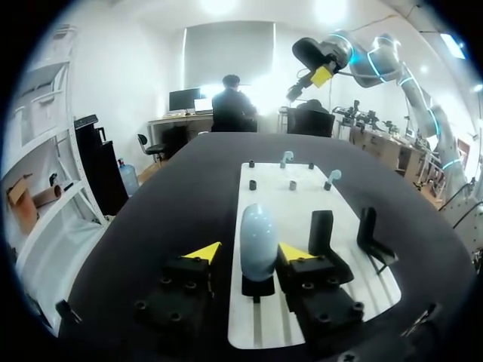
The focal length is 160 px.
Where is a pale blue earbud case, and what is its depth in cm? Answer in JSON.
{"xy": [257, 240], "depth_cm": 8.7}
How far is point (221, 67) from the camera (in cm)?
205.6
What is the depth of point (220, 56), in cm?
196.1
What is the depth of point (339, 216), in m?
0.178
